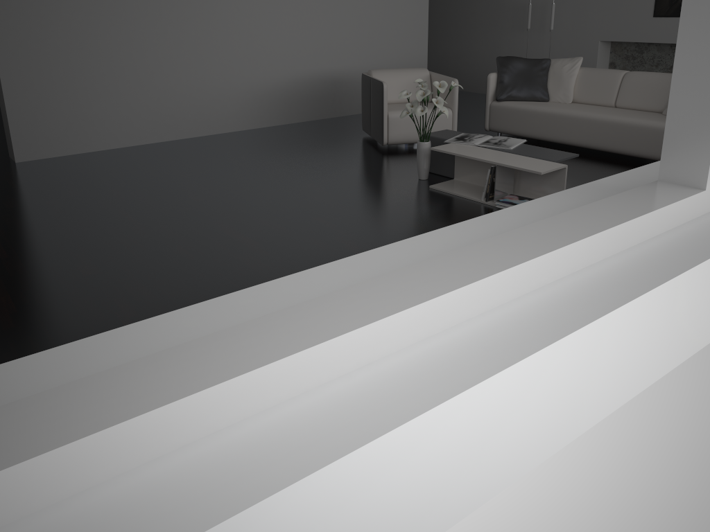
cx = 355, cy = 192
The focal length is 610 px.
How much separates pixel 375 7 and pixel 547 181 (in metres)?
4.33

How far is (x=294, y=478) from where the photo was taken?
633 mm

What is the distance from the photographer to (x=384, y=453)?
1394 mm

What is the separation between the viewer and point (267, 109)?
7.10 metres

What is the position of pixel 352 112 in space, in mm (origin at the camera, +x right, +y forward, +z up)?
(-31, 7866, 1035)

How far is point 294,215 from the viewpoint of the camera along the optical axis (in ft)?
13.4

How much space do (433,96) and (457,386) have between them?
5.79 m

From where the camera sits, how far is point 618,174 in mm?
1732

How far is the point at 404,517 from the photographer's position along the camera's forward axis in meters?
1.50

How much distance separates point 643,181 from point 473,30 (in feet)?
27.2

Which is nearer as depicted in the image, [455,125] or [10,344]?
[10,344]

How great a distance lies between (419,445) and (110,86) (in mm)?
5449

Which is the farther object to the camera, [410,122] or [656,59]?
[656,59]

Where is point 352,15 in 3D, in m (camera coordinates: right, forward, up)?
(-0.03, 7.53, 2.19)

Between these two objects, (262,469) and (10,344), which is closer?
(262,469)

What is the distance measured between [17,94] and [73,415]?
571 cm

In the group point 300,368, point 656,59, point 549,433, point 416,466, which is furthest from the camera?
point 656,59

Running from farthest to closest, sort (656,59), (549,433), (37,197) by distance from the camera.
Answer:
(656,59) → (37,197) → (549,433)

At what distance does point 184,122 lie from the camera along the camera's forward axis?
6523mm

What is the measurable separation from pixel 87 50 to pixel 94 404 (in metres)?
5.82

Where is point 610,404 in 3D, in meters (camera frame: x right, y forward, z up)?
(0.86, 2.06, -0.71)

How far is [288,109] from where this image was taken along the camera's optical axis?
7273 millimetres

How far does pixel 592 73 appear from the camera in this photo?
611 cm
